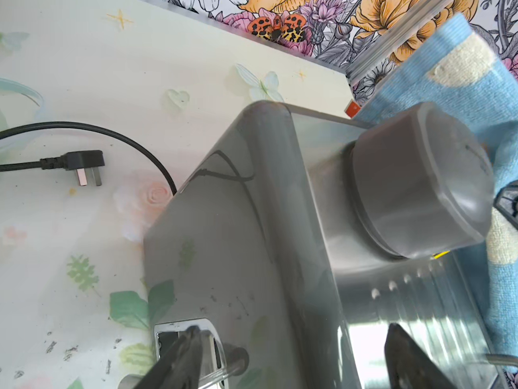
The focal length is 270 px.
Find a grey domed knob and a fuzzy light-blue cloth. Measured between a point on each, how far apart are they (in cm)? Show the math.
Grey domed knob: pixel (423, 174), depth ~ 12.0 cm
Fuzzy light-blue cloth: pixel (455, 74), depth ~ 16.7 cm
Offset in the image plane ~ 7.4 cm
Depth offset = 16.7 - 12.0 = 4.7 cm
Total distance = sqrt(offset in the image plane**2 + depth offset**2) = sqrt(7.4**2 + 4.7**2) = 8.8 cm
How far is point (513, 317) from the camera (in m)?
0.190
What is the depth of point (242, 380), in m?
0.144
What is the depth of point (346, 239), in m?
0.135
